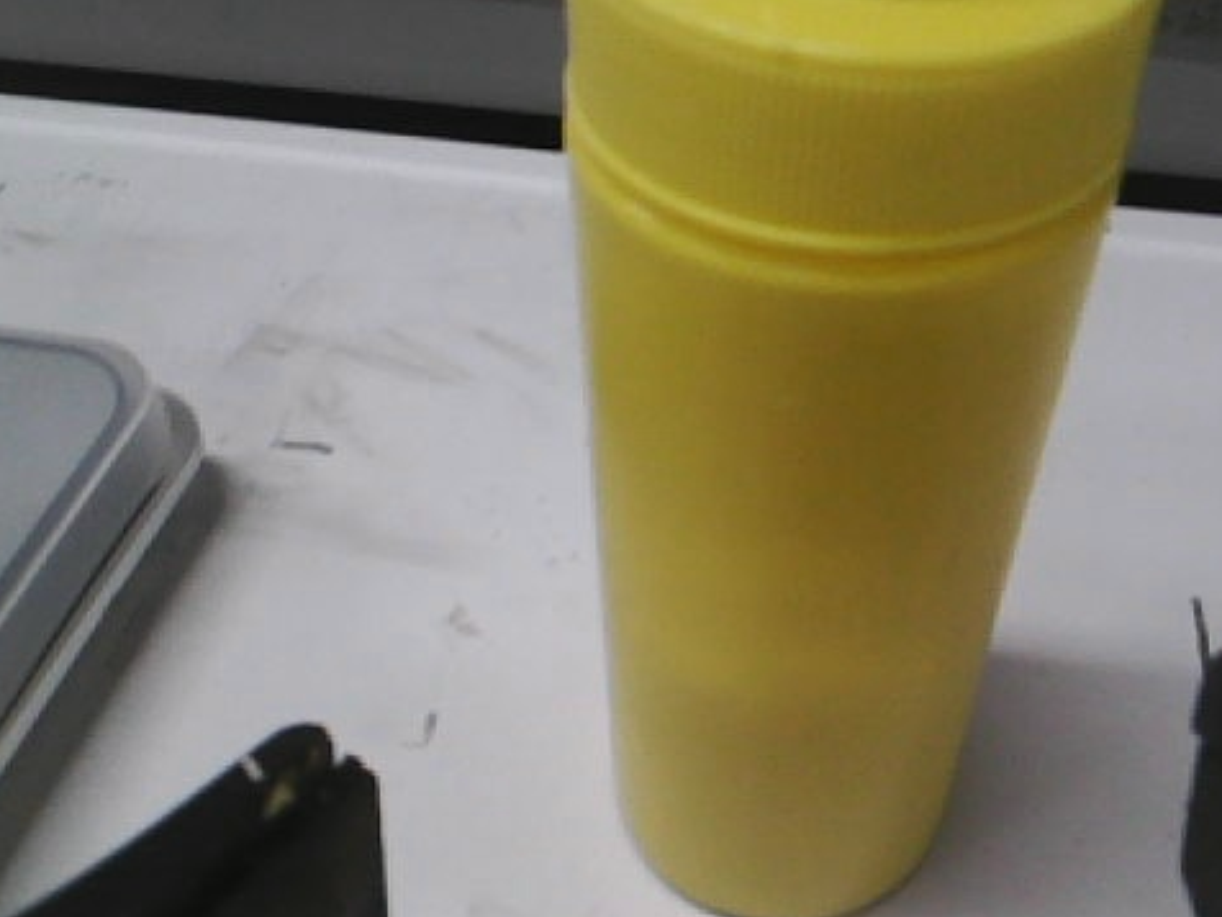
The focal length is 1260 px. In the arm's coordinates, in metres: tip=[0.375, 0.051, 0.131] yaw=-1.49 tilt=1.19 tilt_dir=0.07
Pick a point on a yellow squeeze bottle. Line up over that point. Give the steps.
Yellow squeeze bottle: at (851, 83)
Going straight down, the gripper lands: below the image
Error right in the image ≈ 0.006 m
Error up in the image ≈ 0.044 m
Image right, in the arm's axes = (cos(yaw), sin(yaw)) = (cos(-1.49), sin(-1.49)) = (0.081, -0.997)
Image up, in the arm's axes = (-sin(yaw), cos(yaw)) = (0.997, 0.081)
Move = error right × image right + error up × image up = 0.006 × (0.081, -0.997) + 0.044 × (0.997, 0.081) = (0.044, -0.002) m
Target = tip + move = (0.375, 0.051) + (0.044, -0.002) = (0.419, 0.049) m
Length of the move = √(0.044² + (-0.002)²) = 0.044 m
Lined up before moving (within 0.02 m)? 0.044 ≥ 0.02, so no
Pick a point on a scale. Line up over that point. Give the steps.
Scale: at (65, 461)
Going straight down, the gripper lands: below the image
Error right in the image ≈ -0.136 m
Error up in the image ≈ 0.118 m
Image right, in the arm's axes = (cos(yaw), sin(yaw)) = (cos(-1.49), sin(-1.49)) = (0.081, -0.997)
Image up, in the arm's axes = (-sin(yaw), cos(yaw)) = (0.997, 0.081)
Move = error right × image right + error up × image up = -0.136 × (0.081, -0.997) + 0.118 × (0.997, 0.081) = (0.107, 0.145) m
Target = tip + move = (0.375, 0.051) + (0.107, 0.145) = (0.482, 0.196) m
Length of the move = √(0.107² + 0.145²) = 0.180 m
Lined up before moving (within 0.02 m)? 0.180 ≥ 0.02, so no
